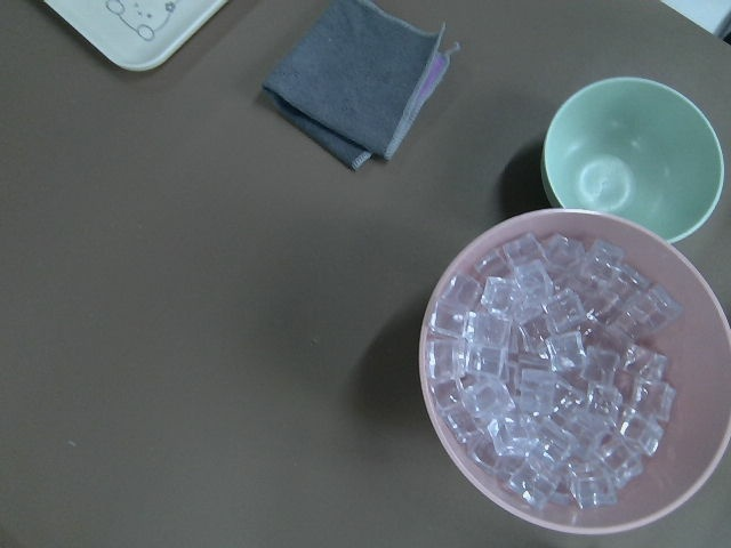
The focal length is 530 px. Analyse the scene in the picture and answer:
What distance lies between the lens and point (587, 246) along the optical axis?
372mm

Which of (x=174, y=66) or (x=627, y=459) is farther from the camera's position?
(x=174, y=66)

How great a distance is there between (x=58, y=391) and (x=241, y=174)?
0.231m

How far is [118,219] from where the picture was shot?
451mm

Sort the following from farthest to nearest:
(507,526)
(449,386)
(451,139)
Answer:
(451,139) → (507,526) → (449,386)

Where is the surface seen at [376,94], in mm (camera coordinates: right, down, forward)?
(8, -155, 460)

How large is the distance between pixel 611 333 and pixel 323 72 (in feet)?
1.045

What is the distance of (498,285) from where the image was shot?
36.7cm

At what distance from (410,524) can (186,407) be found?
0.197 meters

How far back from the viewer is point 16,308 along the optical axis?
43.7 centimetres

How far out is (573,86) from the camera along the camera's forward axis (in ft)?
1.542

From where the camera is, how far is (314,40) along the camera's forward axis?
0.466 m

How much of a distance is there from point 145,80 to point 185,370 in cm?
26.2

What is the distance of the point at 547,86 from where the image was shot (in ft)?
1.542

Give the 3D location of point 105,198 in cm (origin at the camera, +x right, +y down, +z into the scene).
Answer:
(-22.5, -6.4, 45.5)

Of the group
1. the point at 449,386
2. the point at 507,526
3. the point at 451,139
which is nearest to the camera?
the point at 449,386

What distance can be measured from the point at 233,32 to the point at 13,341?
0.328m

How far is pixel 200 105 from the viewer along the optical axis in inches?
18.50

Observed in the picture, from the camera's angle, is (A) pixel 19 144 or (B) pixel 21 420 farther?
(A) pixel 19 144

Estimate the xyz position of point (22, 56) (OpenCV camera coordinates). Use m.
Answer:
(-0.315, -0.198, 0.481)

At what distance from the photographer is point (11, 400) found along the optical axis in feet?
1.389

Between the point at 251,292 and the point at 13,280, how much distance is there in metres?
0.202

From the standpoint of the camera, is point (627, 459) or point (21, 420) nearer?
point (627, 459)
